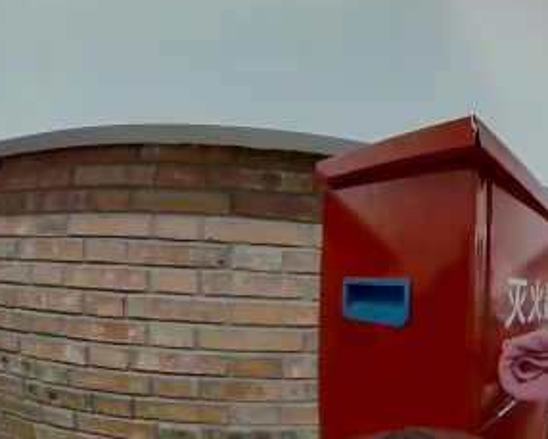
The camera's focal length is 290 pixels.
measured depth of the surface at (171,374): 25 inches
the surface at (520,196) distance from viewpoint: 7 inches
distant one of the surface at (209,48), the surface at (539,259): The surface at (209,48)
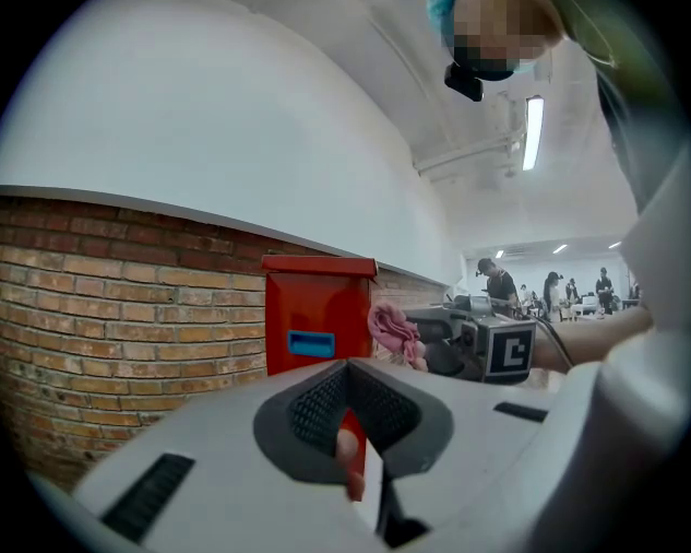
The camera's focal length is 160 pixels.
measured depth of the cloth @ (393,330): 8 inches
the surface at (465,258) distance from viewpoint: 126 inches
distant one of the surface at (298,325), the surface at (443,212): The surface at (443,212)
